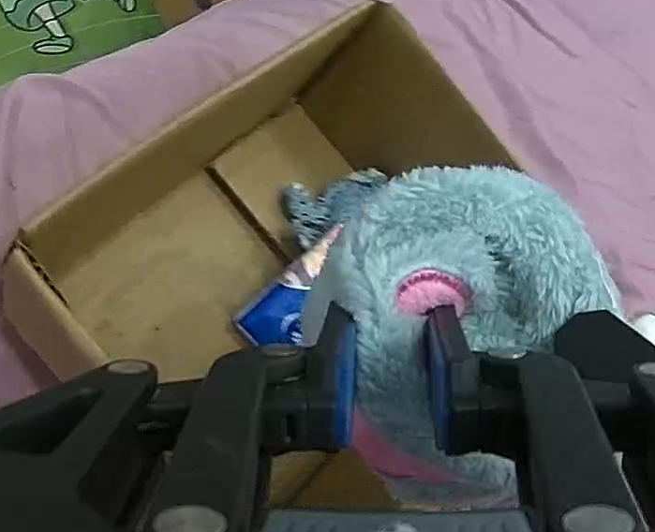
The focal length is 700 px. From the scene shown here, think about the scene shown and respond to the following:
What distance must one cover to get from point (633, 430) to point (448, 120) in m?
0.245

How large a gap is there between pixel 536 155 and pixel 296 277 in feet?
0.704

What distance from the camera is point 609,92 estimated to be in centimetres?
51.9

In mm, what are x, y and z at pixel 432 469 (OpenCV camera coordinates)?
(22, 45, 148)

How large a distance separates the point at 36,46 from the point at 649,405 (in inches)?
33.88

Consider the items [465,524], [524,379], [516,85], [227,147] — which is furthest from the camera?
[516,85]

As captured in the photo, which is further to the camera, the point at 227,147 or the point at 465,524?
the point at 227,147

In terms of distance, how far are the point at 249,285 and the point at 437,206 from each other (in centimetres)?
18.6

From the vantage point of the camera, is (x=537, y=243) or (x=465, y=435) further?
(x=537, y=243)

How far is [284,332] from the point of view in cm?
30.8

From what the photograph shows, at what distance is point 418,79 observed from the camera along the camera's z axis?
0.314 m

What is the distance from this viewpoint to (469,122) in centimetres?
31.1

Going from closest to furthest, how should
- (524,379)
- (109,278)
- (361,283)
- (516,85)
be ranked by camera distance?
(524,379) → (361,283) → (109,278) → (516,85)

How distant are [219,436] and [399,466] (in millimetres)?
79

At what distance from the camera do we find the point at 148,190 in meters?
0.287

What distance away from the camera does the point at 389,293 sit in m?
0.145

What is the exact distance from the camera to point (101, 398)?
9.1 centimetres

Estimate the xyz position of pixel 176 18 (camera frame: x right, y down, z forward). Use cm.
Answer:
(-21.3, -33.4, 90.1)

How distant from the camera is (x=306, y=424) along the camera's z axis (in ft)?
0.340

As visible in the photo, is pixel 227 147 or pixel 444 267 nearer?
pixel 444 267

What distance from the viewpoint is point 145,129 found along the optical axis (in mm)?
320

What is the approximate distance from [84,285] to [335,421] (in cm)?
21.5

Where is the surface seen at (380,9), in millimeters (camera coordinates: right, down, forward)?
(23, -116, 301)
